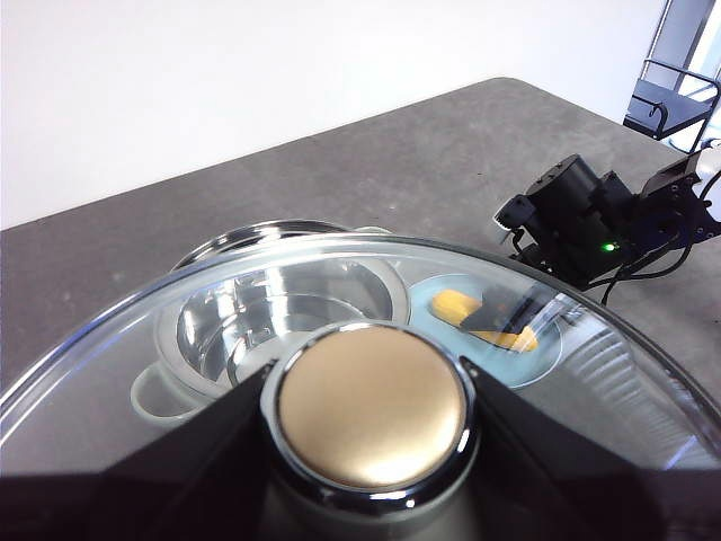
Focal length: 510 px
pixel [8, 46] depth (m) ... 0.65
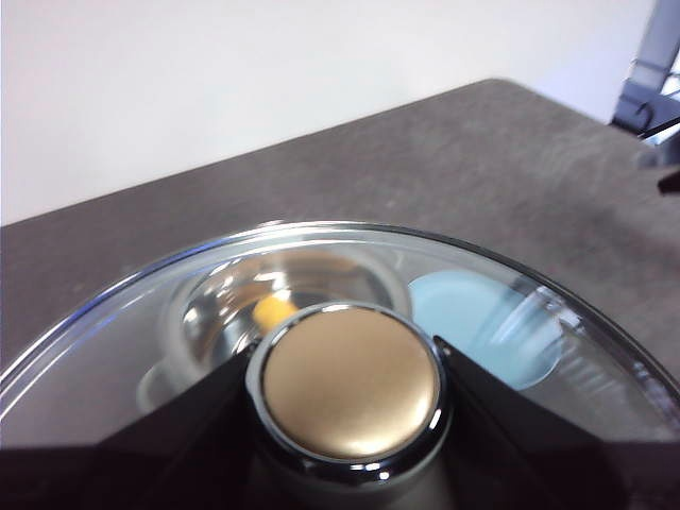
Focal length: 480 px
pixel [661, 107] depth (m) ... 1.81
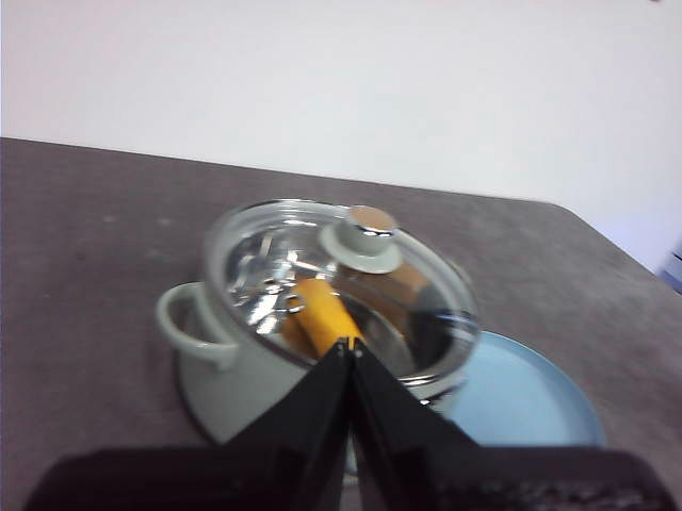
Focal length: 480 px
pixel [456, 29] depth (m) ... 0.84
